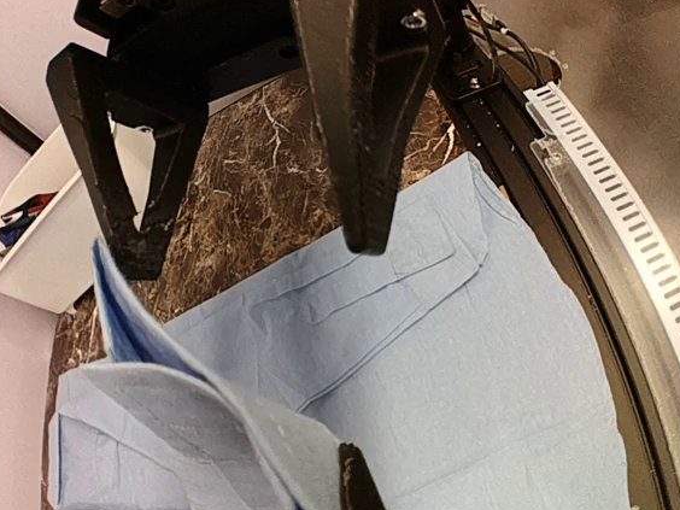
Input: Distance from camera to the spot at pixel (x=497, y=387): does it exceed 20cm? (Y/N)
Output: Y
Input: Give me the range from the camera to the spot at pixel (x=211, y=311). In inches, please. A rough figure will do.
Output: 17in
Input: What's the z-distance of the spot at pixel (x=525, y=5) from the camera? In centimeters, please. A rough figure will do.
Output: 46cm
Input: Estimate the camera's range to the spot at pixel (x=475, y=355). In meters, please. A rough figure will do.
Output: 0.31m
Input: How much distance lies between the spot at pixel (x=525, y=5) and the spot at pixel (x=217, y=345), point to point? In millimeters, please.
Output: 588mm
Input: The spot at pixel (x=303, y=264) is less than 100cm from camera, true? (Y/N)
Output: Y
